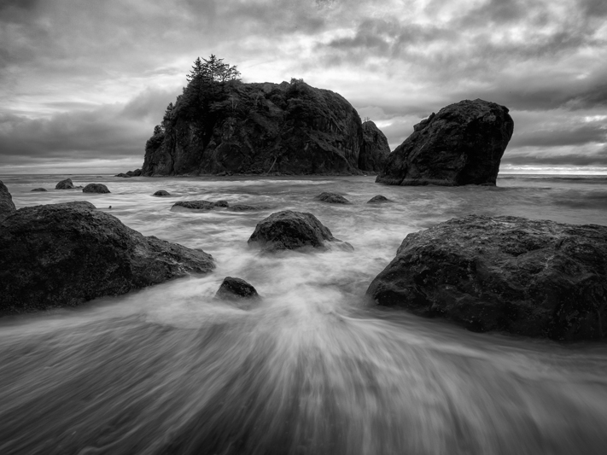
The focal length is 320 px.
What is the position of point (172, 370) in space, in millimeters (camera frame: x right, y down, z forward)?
(-879, 955, 2079)

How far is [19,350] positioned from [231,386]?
1604 millimetres

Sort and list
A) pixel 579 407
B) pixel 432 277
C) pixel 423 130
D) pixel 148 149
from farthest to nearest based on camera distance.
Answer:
pixel 148 149, pixel 423 130, pixel 432 277, pixel 579 407

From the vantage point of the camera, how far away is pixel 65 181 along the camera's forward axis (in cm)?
1856

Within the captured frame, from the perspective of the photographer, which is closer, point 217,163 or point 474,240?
point 474,240

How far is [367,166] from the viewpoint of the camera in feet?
172

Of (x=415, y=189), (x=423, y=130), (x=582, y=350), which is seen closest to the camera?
(x=582, y=350)

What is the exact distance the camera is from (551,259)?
243 centimetres

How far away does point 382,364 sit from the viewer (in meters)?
2.18

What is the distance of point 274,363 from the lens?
7.10ft

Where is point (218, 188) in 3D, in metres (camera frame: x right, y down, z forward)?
(-5.06, -2.32, 18.40)

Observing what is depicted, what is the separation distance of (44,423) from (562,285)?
3244mm

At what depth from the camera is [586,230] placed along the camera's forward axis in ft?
9.00

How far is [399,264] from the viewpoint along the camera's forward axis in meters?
2.91

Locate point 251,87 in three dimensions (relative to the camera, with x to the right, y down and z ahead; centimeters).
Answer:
(-723, -1924, 4310)

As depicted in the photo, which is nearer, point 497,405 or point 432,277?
point 497,405

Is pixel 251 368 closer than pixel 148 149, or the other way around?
pixel 251 368

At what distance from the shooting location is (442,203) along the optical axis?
439 inches

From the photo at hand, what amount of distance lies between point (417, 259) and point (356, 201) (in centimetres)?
867

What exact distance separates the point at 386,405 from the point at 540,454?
0.69 m

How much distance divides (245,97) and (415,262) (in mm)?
42611

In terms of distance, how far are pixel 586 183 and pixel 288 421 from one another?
77.6 ft

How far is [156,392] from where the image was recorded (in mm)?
1861
